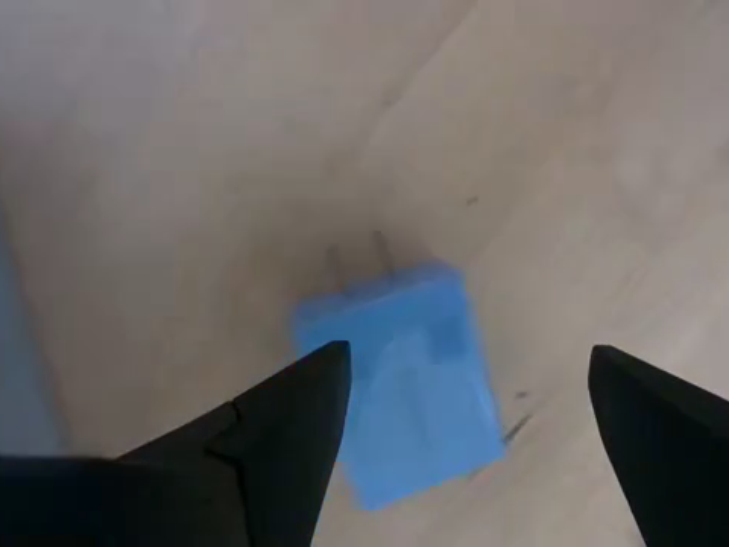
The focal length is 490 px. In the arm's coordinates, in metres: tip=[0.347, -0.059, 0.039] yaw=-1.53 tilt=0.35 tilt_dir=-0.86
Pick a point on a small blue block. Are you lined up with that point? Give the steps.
Small blue block: at (404, 379)
Where the gripper would land: (443, 344)
Gap right in the picture: about -0.009 m
Gap up in the picture: about -0.009 m
Picture right, in the arm's axes = (cos(yaw), sin(yaw)) = (cos(-1.53), sin(-1.53)) = (0.041, -0.999)
Picture up, in the arm's axes = (-sin(yaw), cos(yaw)) = (0.999, 0.041)
Move = gap right * picture right + gap up * picture up = -0.009 * (0.041, -0.999) + (-0.009) * (0.999, 0.041) = (-0.009, 0.009) m
Target = tip + move = (0.347, -0.059) + (-0.009, 0.009) = (0.338, -0.050) m
Length of the move = sqrt((-0.009)^2 + 0.009^2) = 0.013 m
Lined up (within 0.02 m)? 0.013 < 0.02, so yes
